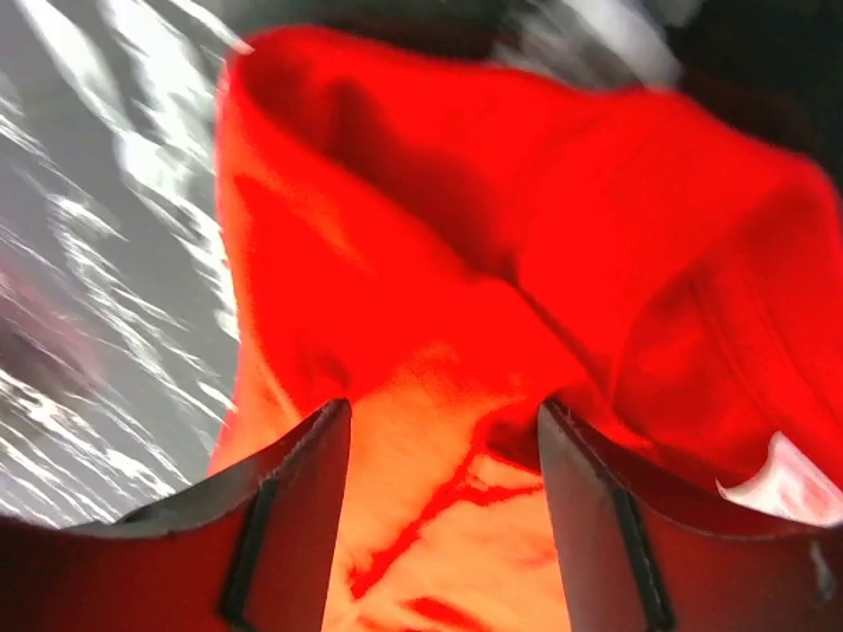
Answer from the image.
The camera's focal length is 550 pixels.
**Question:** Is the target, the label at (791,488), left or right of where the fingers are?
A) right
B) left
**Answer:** A

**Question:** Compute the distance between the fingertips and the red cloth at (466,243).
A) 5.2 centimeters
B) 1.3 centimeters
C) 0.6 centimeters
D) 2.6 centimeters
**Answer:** A

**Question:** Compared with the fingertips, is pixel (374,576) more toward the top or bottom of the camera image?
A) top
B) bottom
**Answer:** B

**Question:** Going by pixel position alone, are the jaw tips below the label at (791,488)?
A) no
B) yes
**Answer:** A

